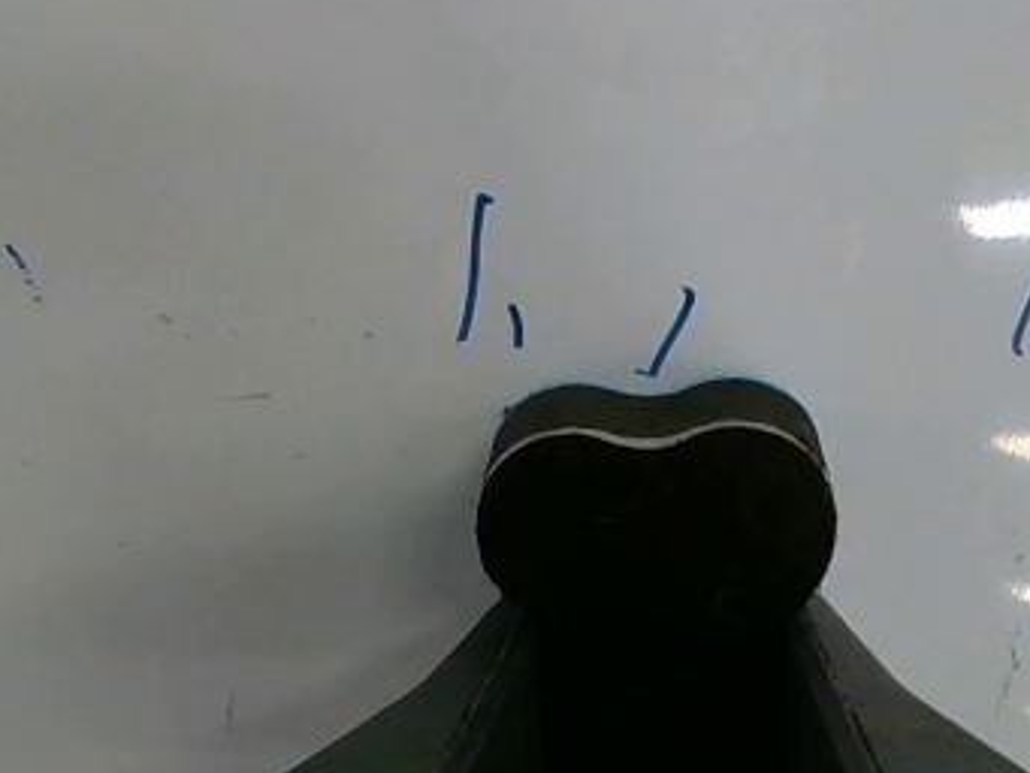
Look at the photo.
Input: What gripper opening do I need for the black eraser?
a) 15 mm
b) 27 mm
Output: b
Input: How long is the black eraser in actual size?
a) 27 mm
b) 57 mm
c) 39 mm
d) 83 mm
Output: c
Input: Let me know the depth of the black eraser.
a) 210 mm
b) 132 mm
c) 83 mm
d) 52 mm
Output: b
